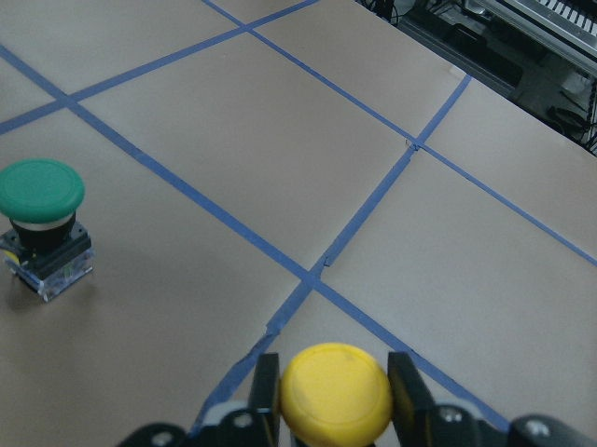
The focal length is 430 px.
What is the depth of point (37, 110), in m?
0.323
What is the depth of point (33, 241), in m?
0.208
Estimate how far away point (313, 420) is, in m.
0.128
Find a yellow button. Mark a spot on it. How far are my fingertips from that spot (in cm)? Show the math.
Where the fingertips would meet: pixel (332, 380), depth ~ 16.0 cm
Yellow button: pixel (334, 386), depth ~ 13.8 cm
Forward = object depth - fingertip depth = 13.8 - 16.0 = -2.2 cm
Right of the fingertips ~ -0.1 cm
Down from the fingertips ~ -0.6 cm
Distance = sqrt(forward**2 + right**2 + down**2) = sqrt((-2.2)**2 + (-0.1)**2 + (-0.6)**2) = 2.3 cm
